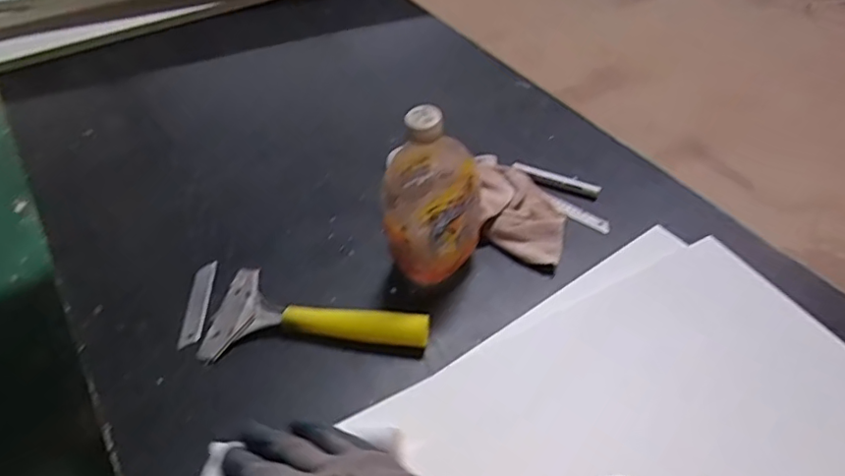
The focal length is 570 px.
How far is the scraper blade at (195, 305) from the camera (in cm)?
58.7
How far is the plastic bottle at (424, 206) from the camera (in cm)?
54.5
